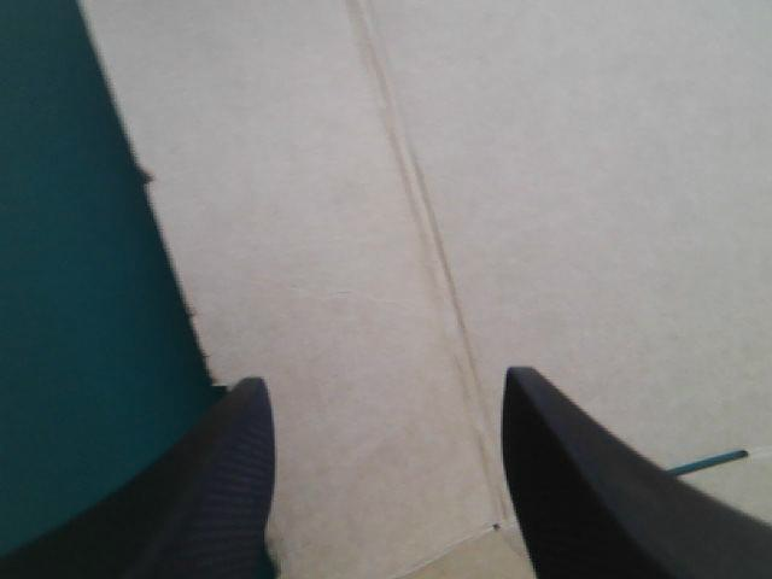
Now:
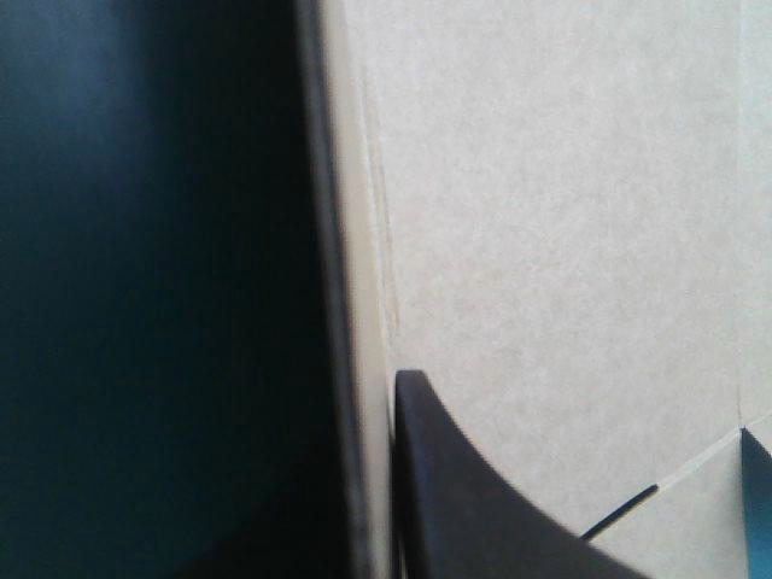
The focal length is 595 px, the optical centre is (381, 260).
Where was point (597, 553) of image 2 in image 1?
on the gripper
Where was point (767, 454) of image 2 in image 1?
out of view
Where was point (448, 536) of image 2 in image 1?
on the gripper
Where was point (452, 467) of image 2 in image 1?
on the gripper
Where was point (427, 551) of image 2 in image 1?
on the gripper
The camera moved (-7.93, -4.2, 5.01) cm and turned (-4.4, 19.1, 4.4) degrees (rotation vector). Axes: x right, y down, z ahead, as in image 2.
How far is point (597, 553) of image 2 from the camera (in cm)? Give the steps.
In image 1: it moves with the camera, so can't triangulate
Estimated depth ≈ 6.2 cm
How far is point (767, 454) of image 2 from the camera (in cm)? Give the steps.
In image 1: out of view, so can't triangulate
Estimated depth ≈ 25.6 cm
